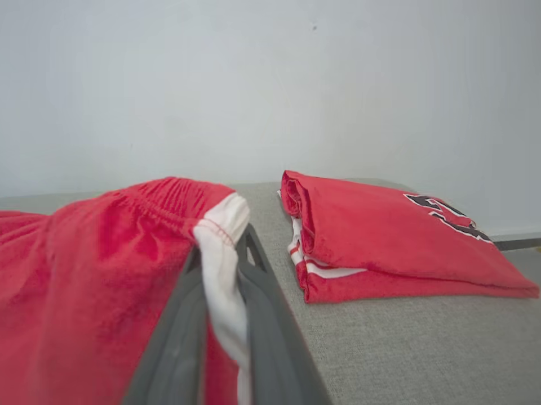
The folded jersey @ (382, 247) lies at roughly 24.7 centimeters from the camera.
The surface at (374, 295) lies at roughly 22.5 centimeters from the camera.
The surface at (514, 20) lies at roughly 54.0 centimeters from the camera.
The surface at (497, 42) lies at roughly 55.3 centimeters from the camera.
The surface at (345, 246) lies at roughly 23.7 centimeters from the camera.
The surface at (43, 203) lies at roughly 34.0 centimeters from the camera.
